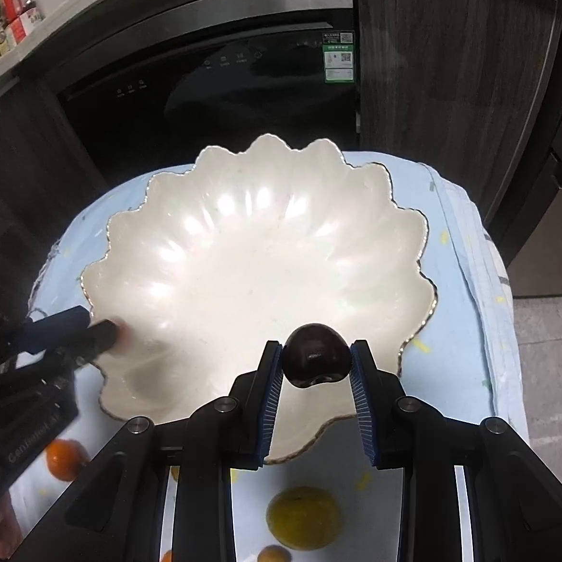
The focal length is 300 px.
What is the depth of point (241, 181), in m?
0.289
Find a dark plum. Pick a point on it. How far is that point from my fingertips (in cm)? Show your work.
Where the fingertips would meet: pixel (318, 349), depth ~ 12.9 cm
Dark plum: pixel (315, 361), depth ~ 11.0 cm
Ahead = object depth - fingertip depth = 11.0 - 12.9 = -1.9 cm
Right of the fingertips ~ -0.1 cm
Down from the fingertips ~ -0.1 cm
Distance = sqrt(ahead**2 + right**2 + down**2) = sqrt((-1.9)**2 + (-0.1)**2 + (-0.1)**2) = 1.9 cm
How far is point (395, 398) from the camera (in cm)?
8.3
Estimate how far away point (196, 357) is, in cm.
22.1
